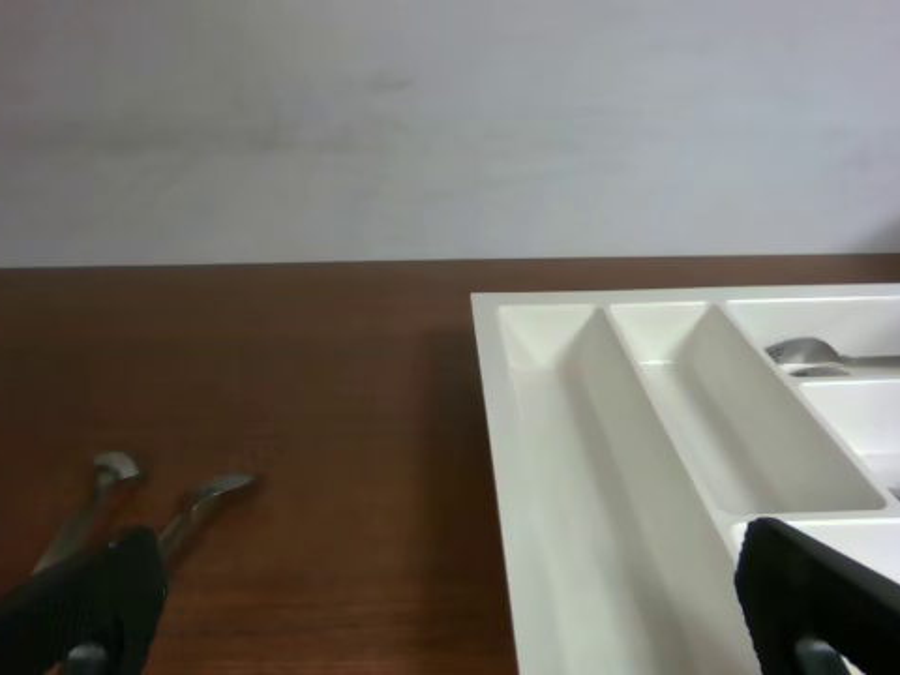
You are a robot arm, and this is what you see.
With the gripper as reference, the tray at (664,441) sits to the right.
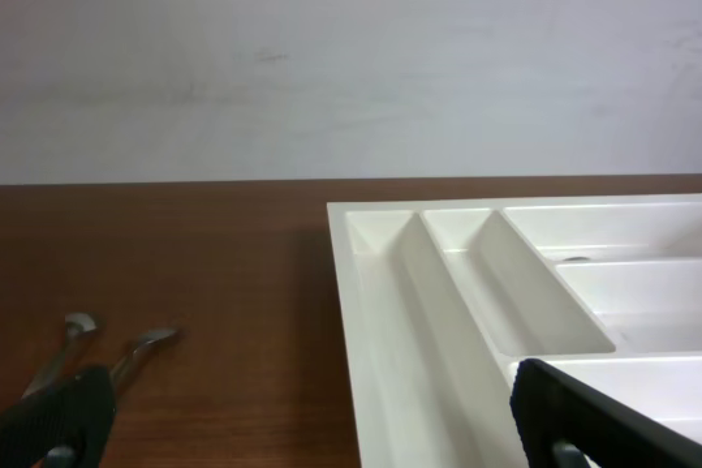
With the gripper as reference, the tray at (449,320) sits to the right.
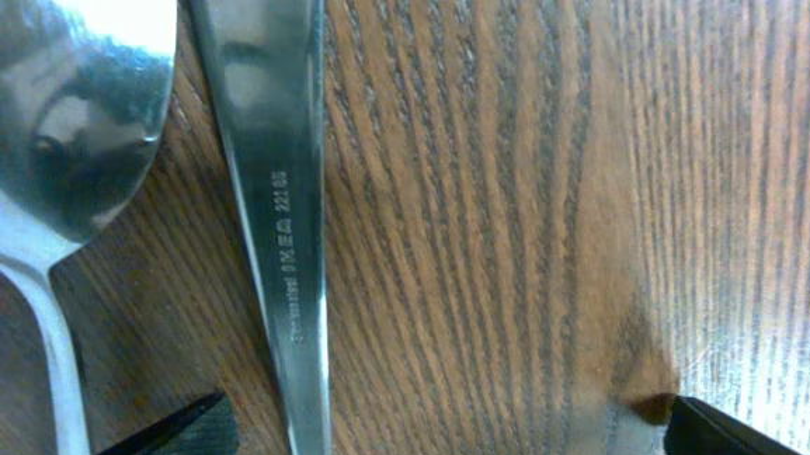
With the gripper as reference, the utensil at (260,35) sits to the left.
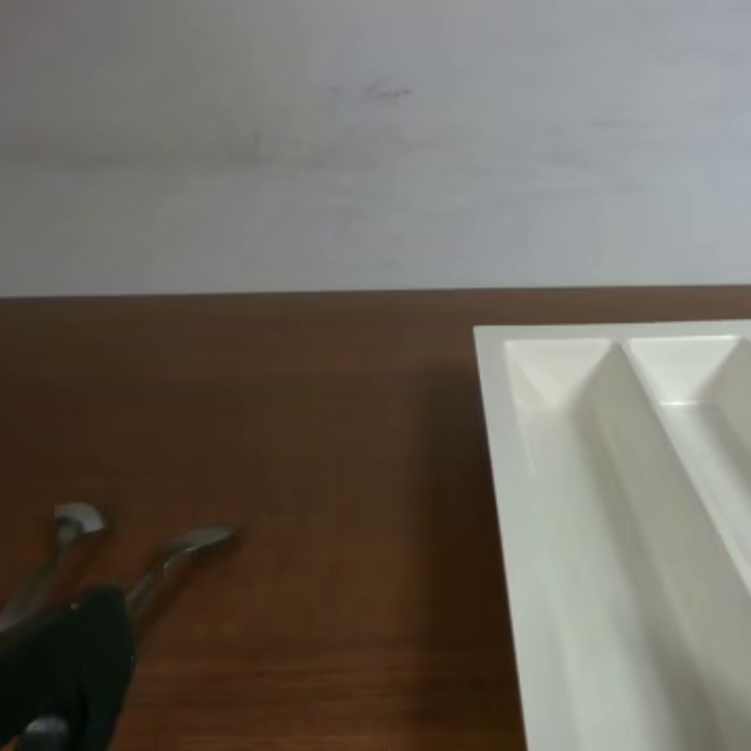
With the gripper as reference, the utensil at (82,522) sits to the left.
